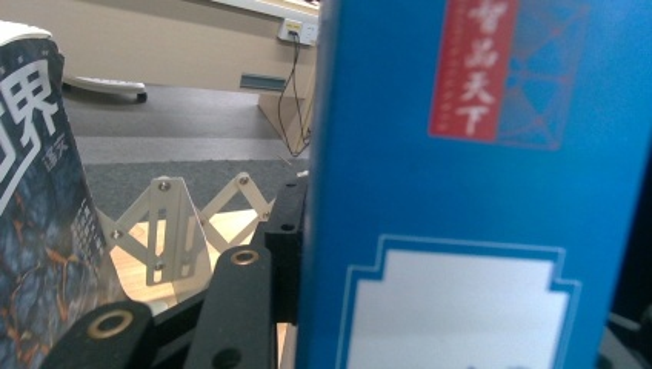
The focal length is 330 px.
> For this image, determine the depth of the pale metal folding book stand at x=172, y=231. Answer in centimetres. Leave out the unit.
29.6
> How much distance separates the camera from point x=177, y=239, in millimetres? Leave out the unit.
302
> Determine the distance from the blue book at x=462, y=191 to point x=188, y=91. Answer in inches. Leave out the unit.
89.2
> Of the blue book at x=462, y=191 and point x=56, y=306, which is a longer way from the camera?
point x=56, y=306
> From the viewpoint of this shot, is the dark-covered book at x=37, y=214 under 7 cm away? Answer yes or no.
no
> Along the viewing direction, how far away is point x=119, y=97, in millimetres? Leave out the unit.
1763
